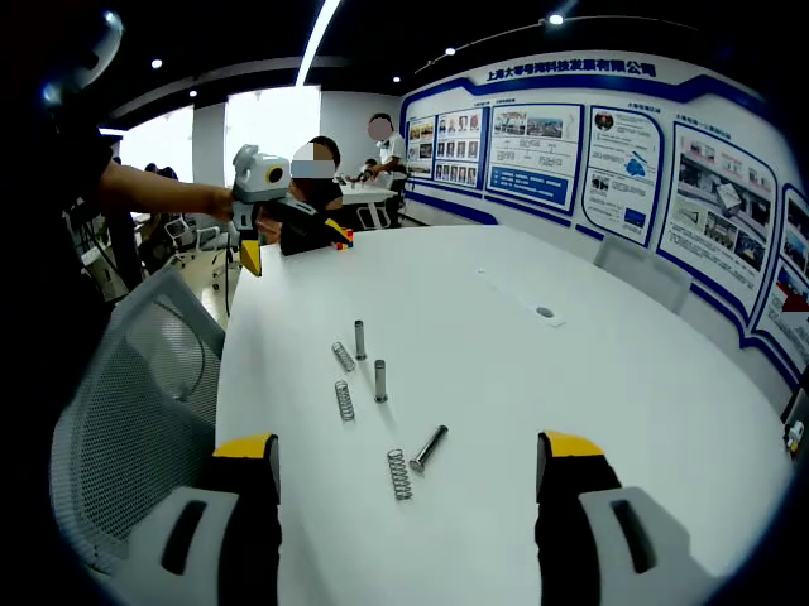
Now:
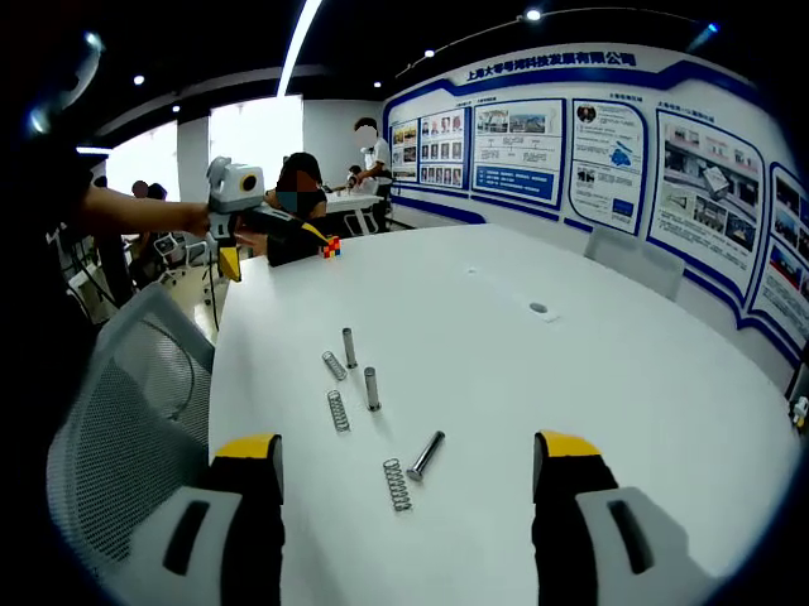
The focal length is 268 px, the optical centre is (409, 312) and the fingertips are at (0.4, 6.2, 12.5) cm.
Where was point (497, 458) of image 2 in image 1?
[498, 454]
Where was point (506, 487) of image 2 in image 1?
[508, 484]
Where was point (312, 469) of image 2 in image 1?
[316, 456]
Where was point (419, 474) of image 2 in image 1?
[421, 464]
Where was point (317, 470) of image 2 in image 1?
[322, 457]
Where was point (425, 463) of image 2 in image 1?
[427, 455]
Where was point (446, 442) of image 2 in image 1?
[449, 436]
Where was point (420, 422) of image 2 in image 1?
[424, 414]
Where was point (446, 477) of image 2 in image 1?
[448, 470]
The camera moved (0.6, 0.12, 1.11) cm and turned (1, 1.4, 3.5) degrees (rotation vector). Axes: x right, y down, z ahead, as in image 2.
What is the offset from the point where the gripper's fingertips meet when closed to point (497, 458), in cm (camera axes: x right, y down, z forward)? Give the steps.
Match in image 1: (498, 454)
Lens distortion: too large to triangulate
Depth ≈ 23.1 cm
Right of the camera ≈ 8.9 cm
Down from the camera ≈ 14.8 cm
Offset = (right, down, depth) - fingertips = (8.9, 14.8, 23.1) - (0.4, 6.2, 12.5) = (8.5, 8.6, 10.6) cm
If I closed now, would that point be between the fingertips? no
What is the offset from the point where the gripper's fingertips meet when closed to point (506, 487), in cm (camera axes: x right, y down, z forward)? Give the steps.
Match in image 1: (508, 484)
Lens distortion: too large to triangulate
Depth ≈ 20.0 cm
Right of the camera ≈ 9.1 cm
Down from the camera ≈ 16.5 cm
Offset = (right, down, depth) - fingertips = (9.1, 16.5, 20.0) - (0.4, 6.2, 12.5) = (8.7, 10.3, 7.5) cm
If I closed now, would that point be between the fingertips? no
